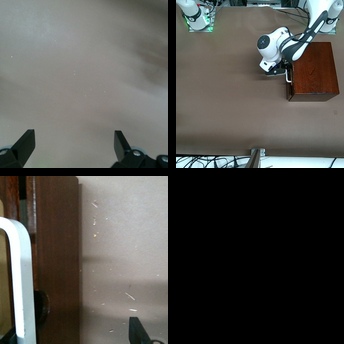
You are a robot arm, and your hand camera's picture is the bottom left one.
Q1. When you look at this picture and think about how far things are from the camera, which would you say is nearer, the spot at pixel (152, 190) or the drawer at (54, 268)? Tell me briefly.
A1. The drawer at (54, 268), I think.

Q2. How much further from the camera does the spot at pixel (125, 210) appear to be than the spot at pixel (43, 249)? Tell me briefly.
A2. 6.8 cm behind.

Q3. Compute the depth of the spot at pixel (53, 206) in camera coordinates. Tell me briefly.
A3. Estimated at 17.5 cm.

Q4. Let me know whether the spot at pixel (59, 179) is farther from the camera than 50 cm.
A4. no

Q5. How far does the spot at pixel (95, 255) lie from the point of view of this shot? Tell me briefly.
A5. 24.9 cm, roughly.

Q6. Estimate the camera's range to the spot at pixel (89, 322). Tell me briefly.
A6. It's 26.3 cm away.

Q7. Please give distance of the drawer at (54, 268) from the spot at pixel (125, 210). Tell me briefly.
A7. Straight line: 12.8 cm.

